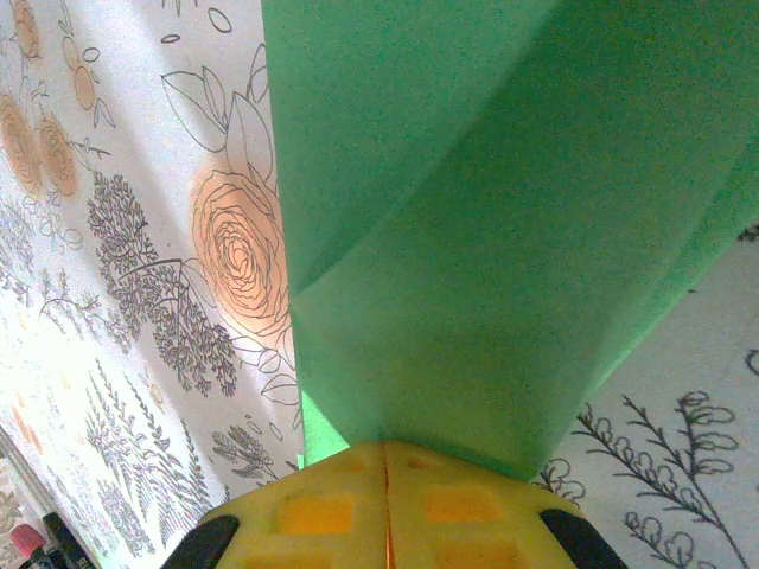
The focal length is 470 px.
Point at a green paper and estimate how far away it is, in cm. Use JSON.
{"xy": [512, 177], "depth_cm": 5.7}
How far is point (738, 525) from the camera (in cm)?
5.5
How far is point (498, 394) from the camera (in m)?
0.069
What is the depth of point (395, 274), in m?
0.073
